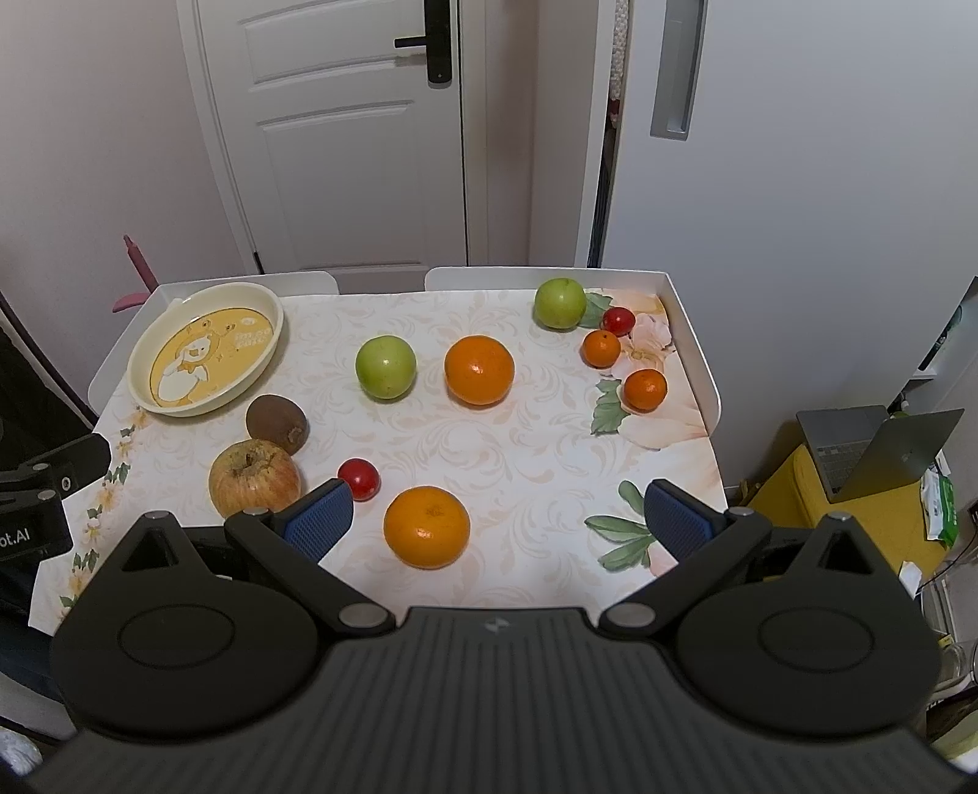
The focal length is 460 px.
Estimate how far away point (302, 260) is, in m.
1.47
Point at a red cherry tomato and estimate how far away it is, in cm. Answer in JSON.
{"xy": [358, 473], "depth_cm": 32.9}
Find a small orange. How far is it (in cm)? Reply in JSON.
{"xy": [647, 387], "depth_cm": 38.2}
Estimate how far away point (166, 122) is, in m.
0.88
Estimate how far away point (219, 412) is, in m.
0.39
